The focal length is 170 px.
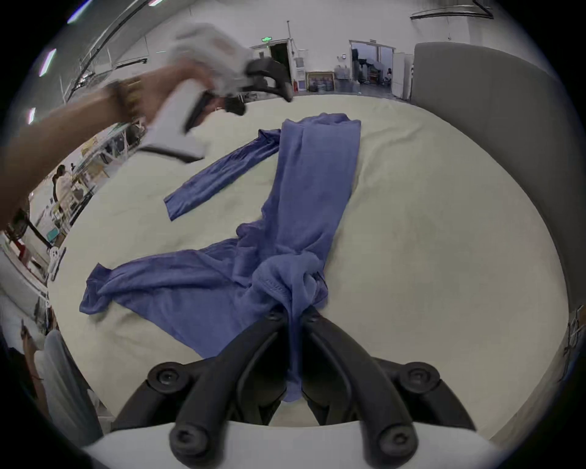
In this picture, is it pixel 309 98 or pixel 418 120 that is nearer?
pixel 418 120

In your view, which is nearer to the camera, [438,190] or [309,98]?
[438,190]

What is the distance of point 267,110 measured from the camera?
64.7cm

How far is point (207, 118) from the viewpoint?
80.8 centimetres

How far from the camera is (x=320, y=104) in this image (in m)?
0.633

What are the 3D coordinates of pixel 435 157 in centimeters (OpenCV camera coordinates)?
(32.8, -17.8, 28.4)

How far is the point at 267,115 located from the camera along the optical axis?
22.38 inches

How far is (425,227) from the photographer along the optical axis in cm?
18.4

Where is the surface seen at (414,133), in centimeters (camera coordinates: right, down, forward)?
(36.0, -30.0, 37.4)

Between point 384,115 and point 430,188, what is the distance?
0.483 meters

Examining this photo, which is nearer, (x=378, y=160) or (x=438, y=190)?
(x=438, y=190)

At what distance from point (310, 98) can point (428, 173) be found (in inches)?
33.73

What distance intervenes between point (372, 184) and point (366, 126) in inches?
11.51

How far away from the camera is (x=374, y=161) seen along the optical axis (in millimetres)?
273

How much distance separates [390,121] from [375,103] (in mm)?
376

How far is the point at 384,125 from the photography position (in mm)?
410

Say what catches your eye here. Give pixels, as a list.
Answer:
- green sheet (428, 221)
- long-sleeved shirt (304, 197)
- sleeve (215, 181)

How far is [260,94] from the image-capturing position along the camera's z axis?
493.9cm
